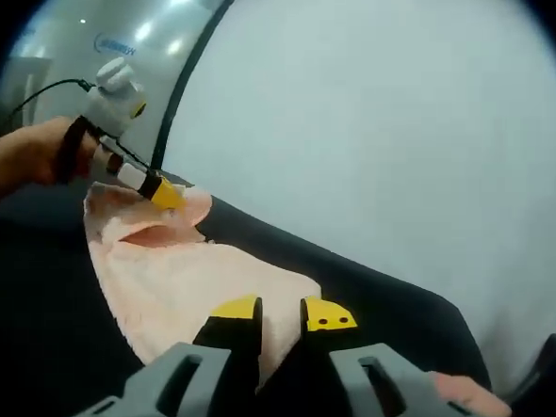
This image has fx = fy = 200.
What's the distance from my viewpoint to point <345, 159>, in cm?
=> 42.7 cm
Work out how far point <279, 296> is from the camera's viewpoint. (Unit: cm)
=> 15.0 cm
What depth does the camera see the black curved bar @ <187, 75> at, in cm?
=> 78.8 cm
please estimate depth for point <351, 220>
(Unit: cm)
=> 42.2 cm
